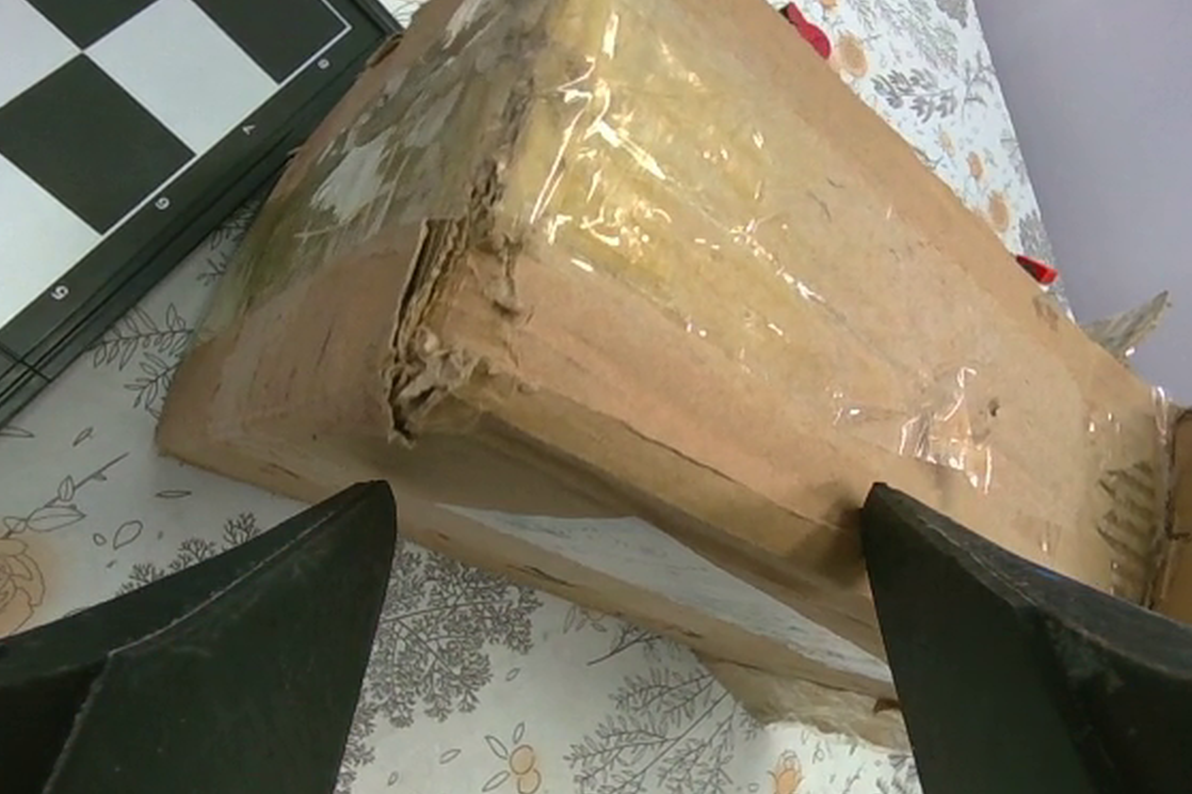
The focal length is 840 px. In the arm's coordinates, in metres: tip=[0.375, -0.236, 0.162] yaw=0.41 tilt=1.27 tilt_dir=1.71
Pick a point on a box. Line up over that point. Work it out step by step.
Box: at (602, 278)
Where the gripper would land: (573, 516)
Gap right in the picture ≈ -0.031 m (as if seen from straight overhead; perspective puts the point's pixel right of the landing spot)
Gap up in the picture ≈ 0.023 m
Picture right, in the arm's axes = (cos(yaw), sin(yaw)) = (cos(0.41), sin(0.41)) = (0.917, 0.399)
Picture up, in the arm's axes = (-sin(yaw), cos(yaw)) = (-0.399, 0.917)
Move = gap right × picture right + gap up × picture up = -0.031 × (0.917, 0.399) + 0.023 × (-0.399, 0.917) = (-0.038, 0.009) m
New position = tip + move = (0.375, -0.236) + (-0.038, 0.009) = (0.337, -0.227) m
Length of the move = √((-0.038)² + 0.009²) = 0.039 m
Lined up before the move (within 0.02 m)? 0.039 ≥ 0.02, so no
